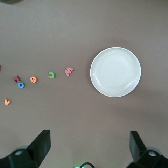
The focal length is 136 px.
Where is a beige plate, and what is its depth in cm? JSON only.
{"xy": [115, 72], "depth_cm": 54.8}
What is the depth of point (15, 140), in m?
0.642
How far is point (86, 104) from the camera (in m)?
0.589
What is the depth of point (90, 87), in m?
0.571
